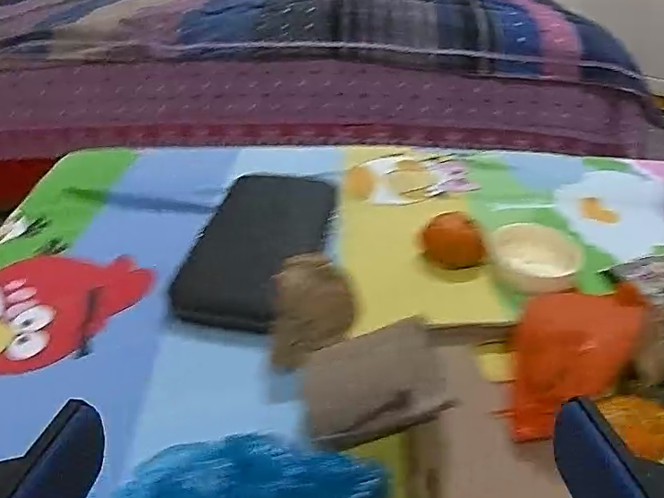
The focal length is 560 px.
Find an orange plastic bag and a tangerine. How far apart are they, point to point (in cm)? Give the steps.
Orange plastic bag: pixel (576, 353), depth ≈ 22.4 cm
Tangerine: pixel (450, 239), depth ≈ 34.2 cm
Offset across the image ≈ 6.1 cm
Depth offset = 34.2 − 22.4 = 11.8 cm
Straight-line distance = √(offset across the image² + depth offset²) = √(6.1² + 11.8²) = 13.3 cm
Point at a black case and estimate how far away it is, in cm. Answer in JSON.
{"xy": [254, 249], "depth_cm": 33.8}
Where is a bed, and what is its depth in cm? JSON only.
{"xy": [234, 64], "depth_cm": 107.9}
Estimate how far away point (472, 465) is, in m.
0.219
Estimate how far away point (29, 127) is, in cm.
116.4
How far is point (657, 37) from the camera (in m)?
2.178
